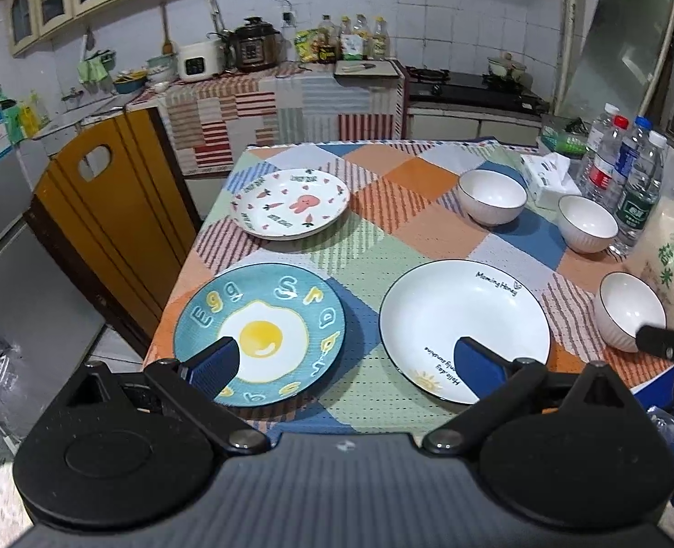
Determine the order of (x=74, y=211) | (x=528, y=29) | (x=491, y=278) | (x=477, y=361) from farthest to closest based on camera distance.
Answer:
1. (x=528, y=29)
2. (x=74, y=211)
3. (x=491, y=278)
4. (x=477, y=361)

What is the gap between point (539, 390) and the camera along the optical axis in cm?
8.0

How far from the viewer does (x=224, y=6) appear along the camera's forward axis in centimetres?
132.3

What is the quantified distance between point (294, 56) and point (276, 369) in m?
1.753

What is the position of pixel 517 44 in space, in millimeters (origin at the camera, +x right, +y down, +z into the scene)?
(1020, -1293, 1403)

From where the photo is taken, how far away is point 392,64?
55.29 inches

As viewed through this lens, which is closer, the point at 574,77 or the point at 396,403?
the point at 396,403

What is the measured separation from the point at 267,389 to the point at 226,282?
159 millimetres

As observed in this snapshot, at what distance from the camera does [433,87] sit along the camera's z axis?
1342 mm

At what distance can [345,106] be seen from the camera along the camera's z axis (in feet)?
4.472

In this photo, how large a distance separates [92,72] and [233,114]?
1105 mm

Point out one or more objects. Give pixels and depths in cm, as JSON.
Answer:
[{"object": "tissue pack", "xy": [547, 179], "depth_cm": 53.6}, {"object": "rabbit-print plate", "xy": [290, 202], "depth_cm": 58.5}, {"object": "large white plate", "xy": [465, 316], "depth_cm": 39.5}, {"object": "blue fried-egg plate", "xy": [266, 316], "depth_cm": 41.2}, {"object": "wooden chair", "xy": [102, 206], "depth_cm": 53.0}]

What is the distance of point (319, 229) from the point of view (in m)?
0.493

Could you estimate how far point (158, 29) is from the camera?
1.364 metres

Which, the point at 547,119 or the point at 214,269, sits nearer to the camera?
the point at 214,269

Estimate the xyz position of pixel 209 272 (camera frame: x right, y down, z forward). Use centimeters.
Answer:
(-19.0, -0.1, 48.2)

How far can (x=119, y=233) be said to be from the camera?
22.64 inches

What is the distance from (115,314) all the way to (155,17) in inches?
71.66
